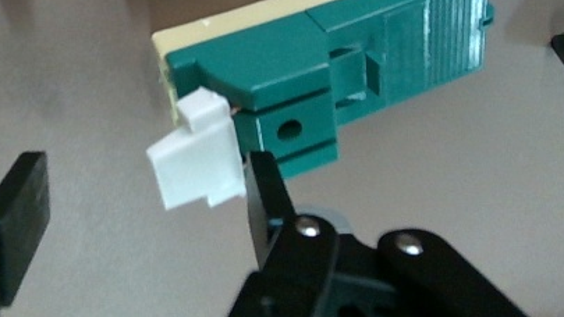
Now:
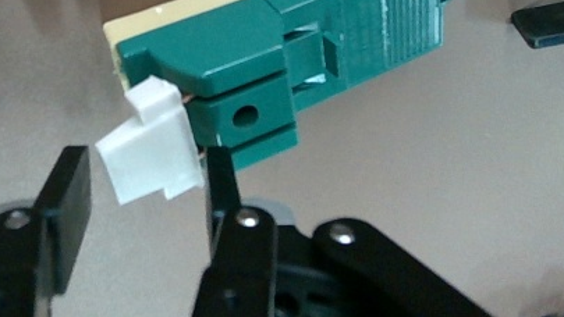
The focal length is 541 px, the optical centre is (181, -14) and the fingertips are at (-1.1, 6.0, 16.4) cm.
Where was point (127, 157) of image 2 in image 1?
[175, 164]
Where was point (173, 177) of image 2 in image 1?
[217, 185]
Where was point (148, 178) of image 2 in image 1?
[194, 185]
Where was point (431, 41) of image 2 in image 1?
[471, 63]
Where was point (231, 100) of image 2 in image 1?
[276, 114]
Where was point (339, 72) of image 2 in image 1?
[379, 91]
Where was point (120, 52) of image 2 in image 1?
[169, 62]
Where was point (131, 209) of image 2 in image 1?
[170, 213]
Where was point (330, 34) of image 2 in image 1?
[373, 53]
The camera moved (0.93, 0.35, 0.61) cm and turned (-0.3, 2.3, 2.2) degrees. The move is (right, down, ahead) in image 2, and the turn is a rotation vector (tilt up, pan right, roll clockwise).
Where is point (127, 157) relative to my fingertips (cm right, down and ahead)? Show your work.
Same point in image 1: (175, 164)
Lens distortion: small
Corrected for the turn = (175, 164) rotated by (0.3, -2.3, -2.2) degrees = (160, 162)
Parallax in x = 160 - 127 = 33 px
Pixels from centre = 160 - 181 = -21 px
Depth = (focal length * move right - pixels from centre * move ahead) / parallax = (541 * 0.93 - (-21) * 0.61) / 33 = (503.13 - (-12.81)) / 33 = 515.94 / 33 = 15.6 cm
Right of the camera = (x - centre x) * depth / focal length = (127 - 181) * 15.6 / 541 = -1.6 cm
Down from the camera = (y - centre y) * depth / focal length = (157 - (-14)) * 15.6 / 541 = 4.9 cm
Offset = (right, down, depth) - fingertips = (-1.6, 4.9, 15.6) - (-1.1, 6.0, 16.4) = (-0.5, -1.1, -0.8) cm
Between the fingers? maybe
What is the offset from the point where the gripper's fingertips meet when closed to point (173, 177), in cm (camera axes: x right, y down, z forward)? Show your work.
Same point in image 1: (217, 185)
Lens distortion: small
Corrected for the turn = (217, 185) rotated by (0.3, -2.3, -2.2) degrees = (203, 180)
Parallax in x = 203 - 173 = 30 px
Pixels from centre = 203 - 181 = 22 px
Depth = (focal length * move right - pixels from centre * move ahead) / parallax = (541 * 0.93 - 22 * 0.61) / 30 = (503.13 - 13.42) / 30 = 489.71 / 30 = 16.3 cm
Right of the camera = (x - centre x) * depth / focal length = (173 - 181) * 16.3 / 541 = -0.2 cm
Down from the camera = (y - centre y) * depth / focal length = (177 - (-14)) * 16.3 / 541 = 5.8 cm
Offset = (right, down, depth) - fingertips = (-0.2, 5.8, 16.3) - (-1.1, 6.0, 16.4) = (0.9, -0.2, -0.1) cm
Between the fingers? yes
